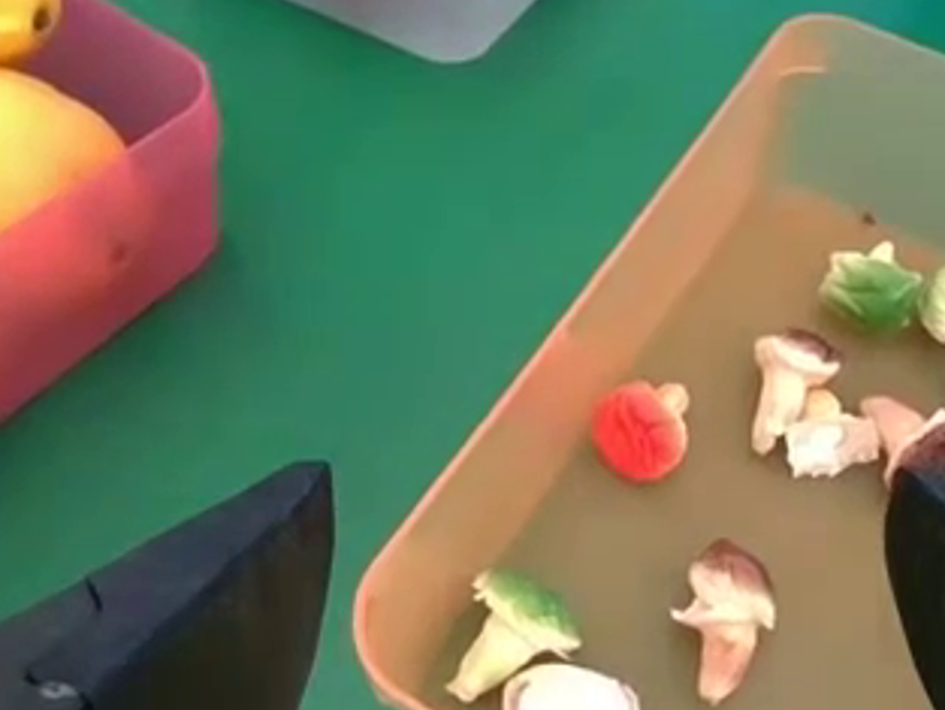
Question: In this picture, how far from the camera is the tan tray (m)? Answer in JSON.
Answer: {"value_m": 0.331}

Question: Before the grasp: does the red-capped mushroom at pixel (641, 430) fit within a 0.06 meters grip aperture? Answer in JSON.
Answer: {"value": true}

Question: Please report the distance between the lens and the red-capped mushroom at pixel (641, 430). (in m) Answer in JSON.
Answer: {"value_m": 0.276}

